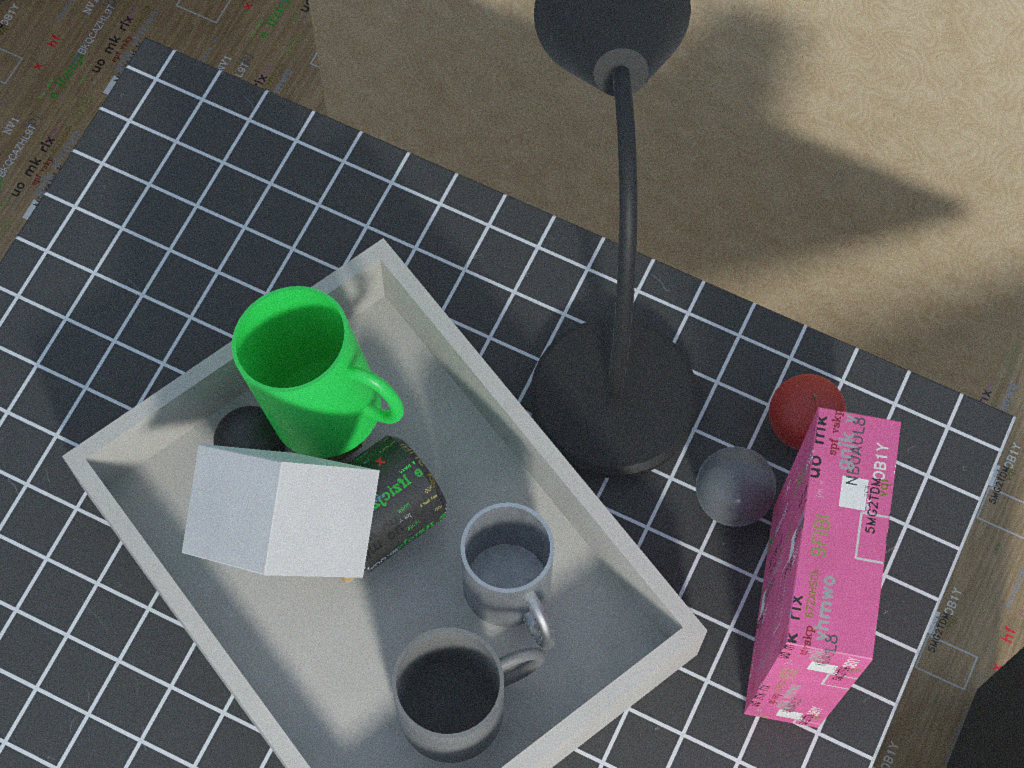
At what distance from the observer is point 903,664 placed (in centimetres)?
145.1

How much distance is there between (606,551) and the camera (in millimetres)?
1442

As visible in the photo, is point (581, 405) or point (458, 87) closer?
point (581, 405)

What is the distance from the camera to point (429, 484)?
1422mm

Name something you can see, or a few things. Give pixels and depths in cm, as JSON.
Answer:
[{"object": "ball", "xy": [735, 486], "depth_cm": 143.9}, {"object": "box", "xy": [824, 569], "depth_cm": 124.6}]

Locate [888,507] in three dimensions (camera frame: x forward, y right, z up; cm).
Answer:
(126.2, 25.1, -8.2)

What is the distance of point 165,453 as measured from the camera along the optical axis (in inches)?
59.27

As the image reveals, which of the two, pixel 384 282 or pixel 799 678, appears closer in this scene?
pixel 799 678

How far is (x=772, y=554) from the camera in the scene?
143.5 centimetres

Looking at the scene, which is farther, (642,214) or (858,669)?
(642,214)

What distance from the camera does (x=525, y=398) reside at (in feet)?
5.015

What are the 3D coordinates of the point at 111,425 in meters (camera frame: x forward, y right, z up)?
(1.437, -0.304, -0.032)

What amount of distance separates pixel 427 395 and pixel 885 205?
1.890ft

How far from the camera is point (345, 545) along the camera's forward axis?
1.351 meters

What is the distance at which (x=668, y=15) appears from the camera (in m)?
1.399

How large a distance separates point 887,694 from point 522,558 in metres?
0.297

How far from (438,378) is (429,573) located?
163 millimetres

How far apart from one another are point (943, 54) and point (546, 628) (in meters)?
0.611
